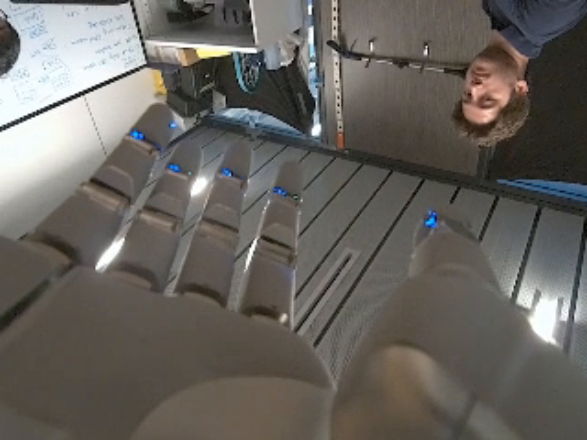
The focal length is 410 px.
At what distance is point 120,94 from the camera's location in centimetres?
240.7

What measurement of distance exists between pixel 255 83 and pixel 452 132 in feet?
3.861

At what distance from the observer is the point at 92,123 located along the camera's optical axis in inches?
91.98

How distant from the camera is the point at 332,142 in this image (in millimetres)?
2535

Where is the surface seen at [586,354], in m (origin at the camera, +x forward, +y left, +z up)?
(1.533, -1.043, -0.440)

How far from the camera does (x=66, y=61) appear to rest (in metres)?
1.959

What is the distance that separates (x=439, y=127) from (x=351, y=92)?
500mm

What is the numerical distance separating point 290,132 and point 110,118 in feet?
3.752

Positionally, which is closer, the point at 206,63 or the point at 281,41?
the point at 281,41

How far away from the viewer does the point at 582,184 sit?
6.123 ft

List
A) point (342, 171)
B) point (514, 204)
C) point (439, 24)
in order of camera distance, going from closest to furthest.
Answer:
1. point (439, 24)
2. point (514, 204)
3. point (342, 171)

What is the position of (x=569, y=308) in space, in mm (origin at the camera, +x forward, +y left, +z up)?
(1662, -1075, -315)

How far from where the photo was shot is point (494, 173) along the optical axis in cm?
206.6

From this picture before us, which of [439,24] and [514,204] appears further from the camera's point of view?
[514,204]

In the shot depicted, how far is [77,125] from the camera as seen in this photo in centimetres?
227.5

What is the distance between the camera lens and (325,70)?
2.230 metres

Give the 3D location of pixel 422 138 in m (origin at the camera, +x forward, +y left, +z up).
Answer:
(2.143, -0.672, 0.402)

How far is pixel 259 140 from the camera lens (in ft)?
9.457

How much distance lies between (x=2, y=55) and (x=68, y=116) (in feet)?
4.201

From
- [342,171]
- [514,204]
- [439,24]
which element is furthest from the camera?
[342,171]

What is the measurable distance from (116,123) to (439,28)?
1.887m

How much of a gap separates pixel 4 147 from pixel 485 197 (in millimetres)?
2495

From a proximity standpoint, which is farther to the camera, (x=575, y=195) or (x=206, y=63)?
(x=206, y=63)
